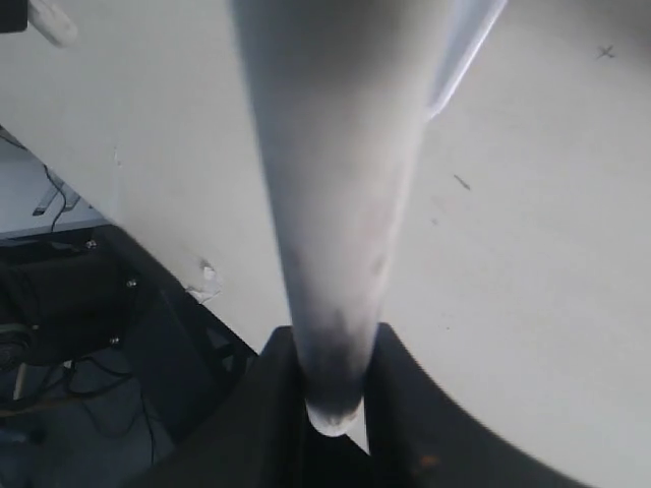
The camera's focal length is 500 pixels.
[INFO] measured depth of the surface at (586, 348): 28.9 cm.
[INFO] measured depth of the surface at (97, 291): 46.8 cm.
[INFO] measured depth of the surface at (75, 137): 57.0 cm.
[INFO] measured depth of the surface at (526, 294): 30.5 cm.
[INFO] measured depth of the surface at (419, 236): 34.2 cm.
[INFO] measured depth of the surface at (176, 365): 49.9 cm.
